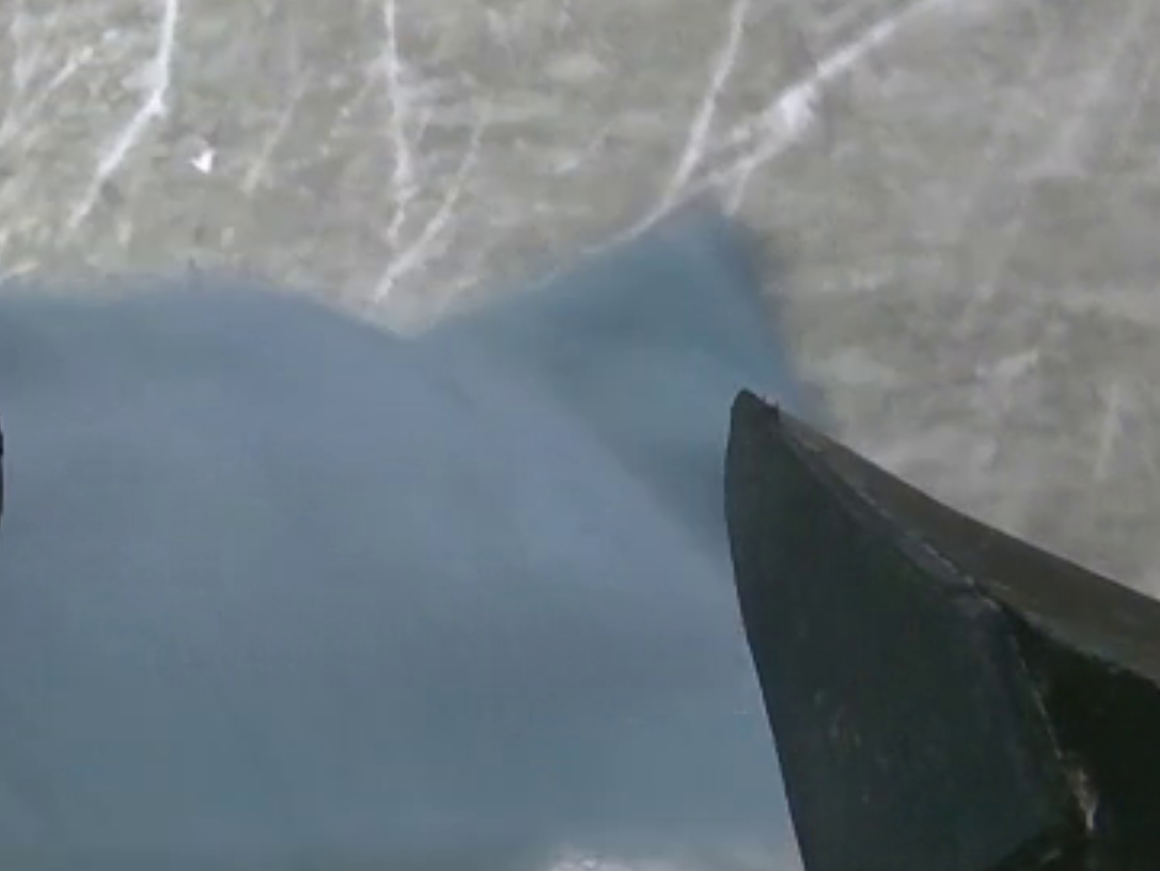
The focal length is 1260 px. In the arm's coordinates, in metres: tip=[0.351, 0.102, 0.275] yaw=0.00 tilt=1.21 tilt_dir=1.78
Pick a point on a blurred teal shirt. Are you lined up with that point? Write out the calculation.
Blurred teal shirt: pixel (216, 568)
Where the gripper would land if it went straight down: (823, 554)
Offset right in the picture ≈ -0.211 m
Offset up in the picture ≈ -0.001 m
Picture right, in the arm's axes = (cos(yaw), sin(yaw)) = (cos(0.00), sin(0.00)) = (1.000, 0.000)
Picture up, in the arm's axes = (-sin(yaw), cos(yaw)) = (0.000, 1.000)
Move = offset right × picture right + offset up × picture up = -0.211 × (1.000, 0.000) + (-0.001) × (0.000, 1.000) = (-0.211, -0.001) m
Target = tip + move = (0.351, 0.102) + (-0.211, -0.001) = (0.140, 0.101) m
Length of the move = √((-0.211)² + (-0.001)²) = 0.211 m
Lined up (within 0.02 m)? 0.211 ≥ 0.02, so no
